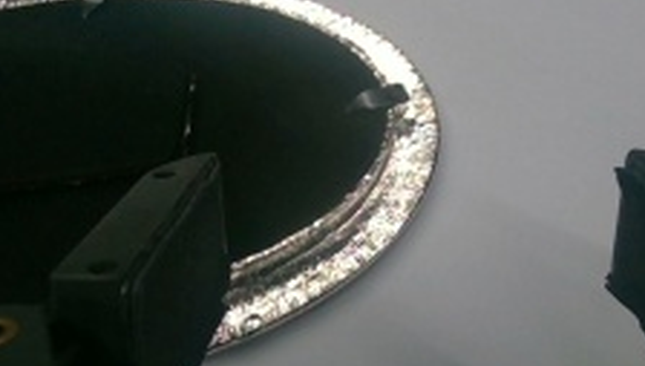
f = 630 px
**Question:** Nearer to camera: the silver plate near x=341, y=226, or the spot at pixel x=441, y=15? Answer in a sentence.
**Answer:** Between the silver plate near x=341, y=226 and the spot at pixel x=441, y=15, the lens is nearest to the silver plate near x=341, y=226.

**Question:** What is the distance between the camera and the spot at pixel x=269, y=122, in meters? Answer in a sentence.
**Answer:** Seen from the camera, the spot at pixel x=269, y=122 lies at a depth of 0.171 meters.

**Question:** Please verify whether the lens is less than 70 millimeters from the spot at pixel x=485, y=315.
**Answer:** No

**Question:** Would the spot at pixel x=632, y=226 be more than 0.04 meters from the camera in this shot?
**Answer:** Yes

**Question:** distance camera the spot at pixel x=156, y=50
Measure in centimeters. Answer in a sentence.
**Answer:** Seen from the camera, the spot at pixel x=156, y=50 lies at a depth of 18.8 centimeters.

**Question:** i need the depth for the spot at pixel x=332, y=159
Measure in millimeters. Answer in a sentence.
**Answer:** The z-distance from the camera to the spot at pixel x=332, y=159 is 163 millimeters.

